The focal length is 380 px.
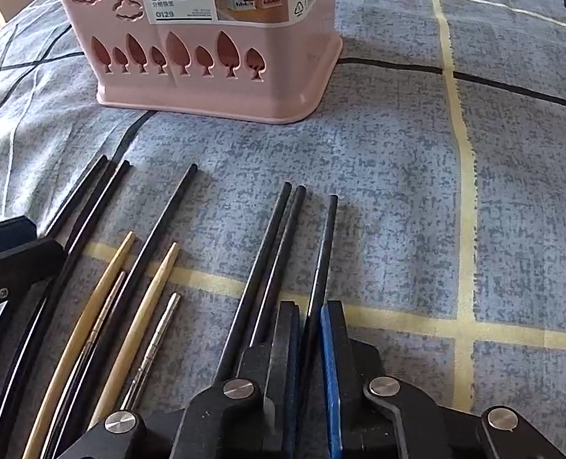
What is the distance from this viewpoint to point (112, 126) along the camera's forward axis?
0.636 ft

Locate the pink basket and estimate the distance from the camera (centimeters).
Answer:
(210, 8), 14.2 centimeters

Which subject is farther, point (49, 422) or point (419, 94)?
point (419, 94)

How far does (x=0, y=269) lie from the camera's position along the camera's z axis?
0.379ft

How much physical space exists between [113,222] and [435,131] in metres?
0.15

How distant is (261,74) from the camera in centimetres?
16.7

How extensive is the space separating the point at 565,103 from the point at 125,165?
0.25m

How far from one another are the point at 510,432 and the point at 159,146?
180 millimetres

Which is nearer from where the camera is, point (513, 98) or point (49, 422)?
point (49, 422)

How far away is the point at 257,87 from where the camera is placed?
17.5 centimetres

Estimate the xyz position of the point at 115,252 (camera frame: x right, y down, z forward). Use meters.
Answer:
(-0.070, 0.010, 0.148)

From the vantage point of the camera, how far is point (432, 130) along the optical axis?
0.17m

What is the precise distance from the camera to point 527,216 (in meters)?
0.14

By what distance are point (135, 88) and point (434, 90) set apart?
169 mm

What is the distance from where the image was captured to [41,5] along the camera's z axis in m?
0.37

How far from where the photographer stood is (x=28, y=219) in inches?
6.04

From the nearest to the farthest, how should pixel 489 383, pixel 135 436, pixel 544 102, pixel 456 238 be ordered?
pixel 135 436 → pixel 489 383 → pixel 456 238 → pixel 544 102

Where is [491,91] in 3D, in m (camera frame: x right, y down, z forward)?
(0.119, -0.079, 0.185)
